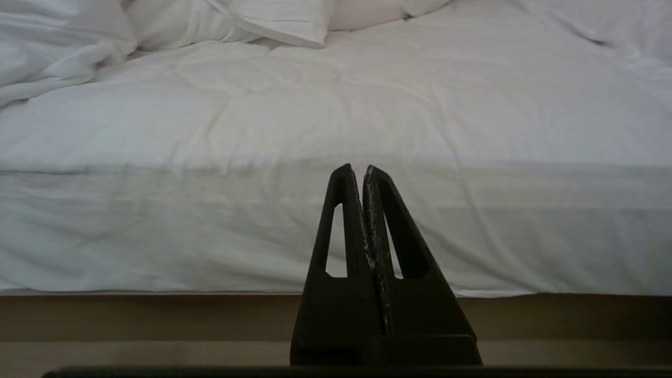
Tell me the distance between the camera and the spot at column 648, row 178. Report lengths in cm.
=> 41.8
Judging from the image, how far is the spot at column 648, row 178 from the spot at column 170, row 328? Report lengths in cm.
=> 91.7
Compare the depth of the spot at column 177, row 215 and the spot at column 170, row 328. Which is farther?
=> spot at column 170, row 328
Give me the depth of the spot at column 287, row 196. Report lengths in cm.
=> 43.2
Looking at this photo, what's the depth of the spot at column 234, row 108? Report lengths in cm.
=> 47.1
